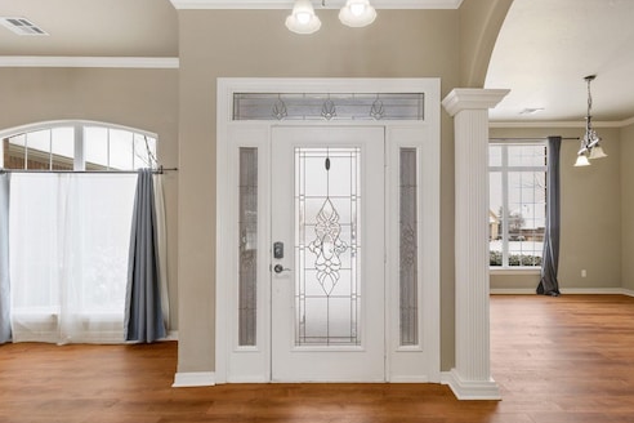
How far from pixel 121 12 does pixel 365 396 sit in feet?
13.0

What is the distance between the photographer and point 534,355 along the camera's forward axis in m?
3.98

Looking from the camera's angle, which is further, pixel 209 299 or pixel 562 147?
pixel 562 147

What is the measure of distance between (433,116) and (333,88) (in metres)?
0.89

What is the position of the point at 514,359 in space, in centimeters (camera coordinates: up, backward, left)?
(-150, -388, -201)

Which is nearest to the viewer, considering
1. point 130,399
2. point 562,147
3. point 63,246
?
point 130,399

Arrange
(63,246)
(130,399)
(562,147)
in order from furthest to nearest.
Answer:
1. (562,147)
2. (63,246)
3. (130,399)

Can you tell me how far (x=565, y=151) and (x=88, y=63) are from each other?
791 cm

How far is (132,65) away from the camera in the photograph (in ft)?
15.5

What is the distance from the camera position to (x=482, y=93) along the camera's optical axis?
3062 mm

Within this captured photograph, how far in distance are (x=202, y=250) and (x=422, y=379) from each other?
84.6 inches

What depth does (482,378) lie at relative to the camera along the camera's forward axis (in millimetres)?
3003

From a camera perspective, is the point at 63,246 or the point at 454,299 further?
the point at 63,246

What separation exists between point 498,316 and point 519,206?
2.92 meters

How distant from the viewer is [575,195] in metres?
7.40

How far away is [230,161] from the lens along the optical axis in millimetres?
3386

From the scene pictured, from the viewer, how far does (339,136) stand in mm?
3382

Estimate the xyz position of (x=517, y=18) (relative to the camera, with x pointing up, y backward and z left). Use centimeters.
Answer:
(187, -380, -195)

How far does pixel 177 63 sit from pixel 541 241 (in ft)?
23.3

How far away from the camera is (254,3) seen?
11.1ft

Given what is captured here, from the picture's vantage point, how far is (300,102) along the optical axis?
345 centimetres

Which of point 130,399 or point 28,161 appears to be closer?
point 130,399

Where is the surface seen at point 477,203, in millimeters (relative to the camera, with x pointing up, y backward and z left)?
(64, -3106, -1286)
